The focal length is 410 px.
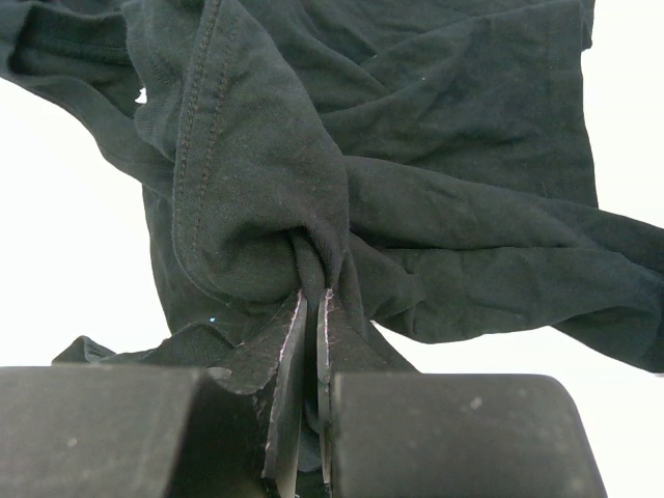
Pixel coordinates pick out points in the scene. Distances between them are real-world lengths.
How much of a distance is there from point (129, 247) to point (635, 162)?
33.9 cm

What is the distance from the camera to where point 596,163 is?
270mm

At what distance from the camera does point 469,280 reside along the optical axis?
0.777 feet

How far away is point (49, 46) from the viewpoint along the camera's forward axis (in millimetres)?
251

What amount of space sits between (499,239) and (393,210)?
6.5cm

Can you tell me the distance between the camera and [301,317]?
4.61 inches

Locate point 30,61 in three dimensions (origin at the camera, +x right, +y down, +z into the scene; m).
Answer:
(-0.186, -0.119, 0.248)

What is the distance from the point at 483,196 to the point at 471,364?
0.332 ft

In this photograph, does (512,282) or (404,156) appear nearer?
(512,282)

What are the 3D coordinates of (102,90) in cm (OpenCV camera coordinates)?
(-14.4, -10.3, 25.2)

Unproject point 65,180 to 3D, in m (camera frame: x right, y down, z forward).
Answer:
(-0.177, -0.050, 0.268)

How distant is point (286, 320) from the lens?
110 millimetres

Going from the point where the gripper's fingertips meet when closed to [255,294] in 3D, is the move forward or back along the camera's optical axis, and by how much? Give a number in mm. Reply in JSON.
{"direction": "back", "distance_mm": 23}

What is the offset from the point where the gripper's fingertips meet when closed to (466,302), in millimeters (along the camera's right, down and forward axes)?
(84, 11, 86)

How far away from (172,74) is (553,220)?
21.9 centimetres

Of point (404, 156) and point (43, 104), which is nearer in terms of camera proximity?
point (404, 156)

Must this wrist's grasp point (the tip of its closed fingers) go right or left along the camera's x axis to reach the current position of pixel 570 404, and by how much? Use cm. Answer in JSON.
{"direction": "right", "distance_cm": 2.6}

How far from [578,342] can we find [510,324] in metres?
0.050

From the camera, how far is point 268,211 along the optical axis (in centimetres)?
12.0

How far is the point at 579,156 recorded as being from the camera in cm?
26.6

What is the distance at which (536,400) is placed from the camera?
0.033 meters

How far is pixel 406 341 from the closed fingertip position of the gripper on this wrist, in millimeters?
115

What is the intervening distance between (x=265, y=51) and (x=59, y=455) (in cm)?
13.0

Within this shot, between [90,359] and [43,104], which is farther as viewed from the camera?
[43,104]

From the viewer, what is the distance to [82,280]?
0.254 m
